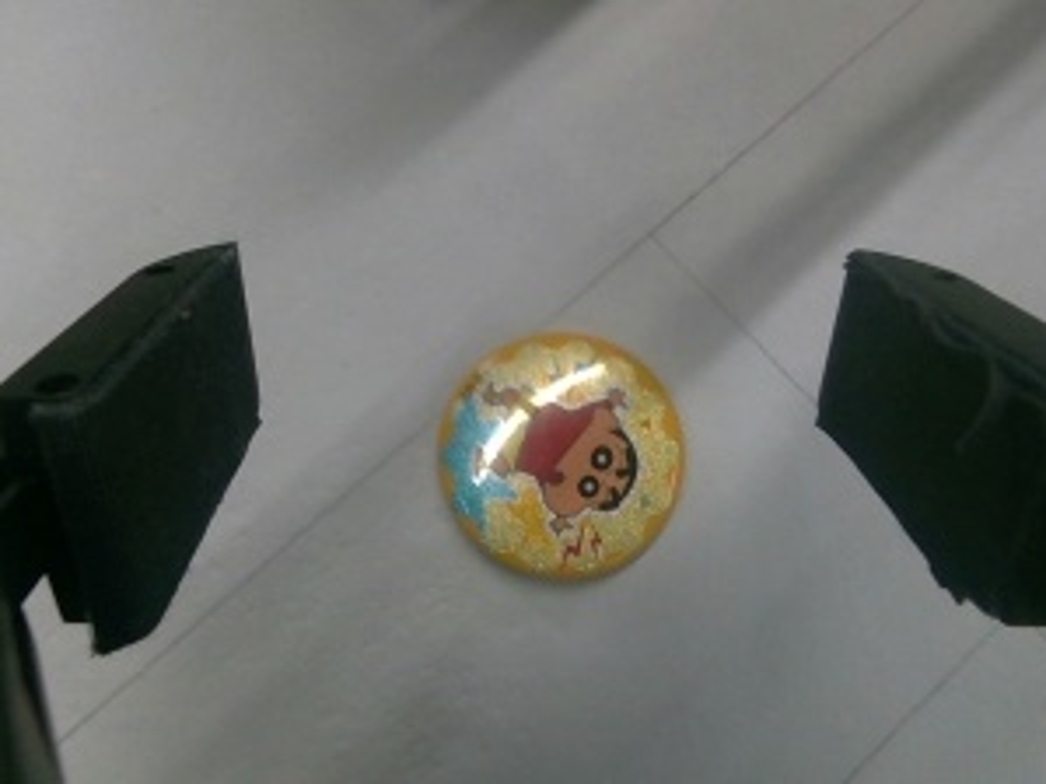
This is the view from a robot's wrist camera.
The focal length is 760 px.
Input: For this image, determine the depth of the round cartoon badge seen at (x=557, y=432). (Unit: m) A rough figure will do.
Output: Roughly 0.14 m.
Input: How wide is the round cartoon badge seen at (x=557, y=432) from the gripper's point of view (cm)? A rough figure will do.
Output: Roughly 4 cm.
